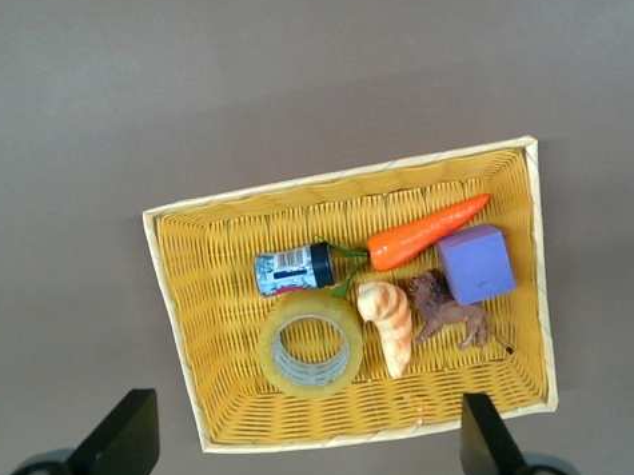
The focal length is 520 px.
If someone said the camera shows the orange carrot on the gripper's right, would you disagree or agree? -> agree
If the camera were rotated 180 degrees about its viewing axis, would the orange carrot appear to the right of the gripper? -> no
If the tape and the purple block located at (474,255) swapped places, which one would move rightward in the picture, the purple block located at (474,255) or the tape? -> the tape
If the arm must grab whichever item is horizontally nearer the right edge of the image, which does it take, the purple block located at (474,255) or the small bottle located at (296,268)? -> the purple block
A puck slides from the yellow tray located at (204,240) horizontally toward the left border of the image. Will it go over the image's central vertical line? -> no
